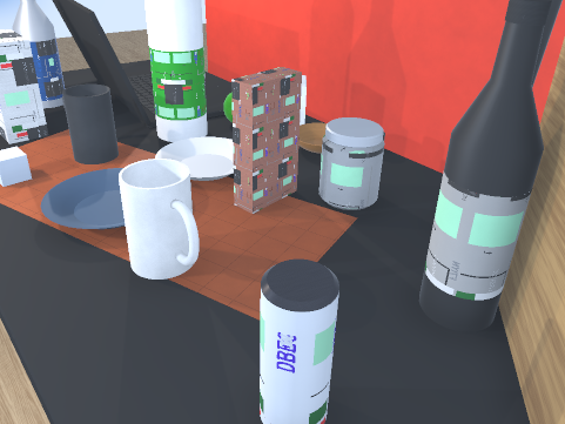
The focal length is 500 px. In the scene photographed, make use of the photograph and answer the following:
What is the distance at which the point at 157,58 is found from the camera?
795 millimetres

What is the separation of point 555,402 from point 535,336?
62mm

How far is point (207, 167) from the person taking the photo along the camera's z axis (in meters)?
0.772

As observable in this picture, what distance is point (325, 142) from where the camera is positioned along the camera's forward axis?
65.5 cm

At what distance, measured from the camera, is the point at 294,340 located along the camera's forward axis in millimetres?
330

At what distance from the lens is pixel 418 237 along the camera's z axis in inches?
24.67

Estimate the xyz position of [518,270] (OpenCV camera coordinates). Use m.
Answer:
(0.222, 0.055, 0.468)

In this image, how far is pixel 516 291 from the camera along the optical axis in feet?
1.537

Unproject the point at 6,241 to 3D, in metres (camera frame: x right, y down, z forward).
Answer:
(-0.322, 0.034, 0.600)

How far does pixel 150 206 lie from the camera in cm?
49.8

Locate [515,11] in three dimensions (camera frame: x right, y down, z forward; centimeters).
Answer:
(17.4, -15.1, 36.3)

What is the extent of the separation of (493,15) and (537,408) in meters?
0.605

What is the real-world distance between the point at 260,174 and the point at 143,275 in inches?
7.64

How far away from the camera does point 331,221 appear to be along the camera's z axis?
0.654 meters

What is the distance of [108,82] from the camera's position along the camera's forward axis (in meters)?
1.015

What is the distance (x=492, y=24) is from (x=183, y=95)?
1.669ft
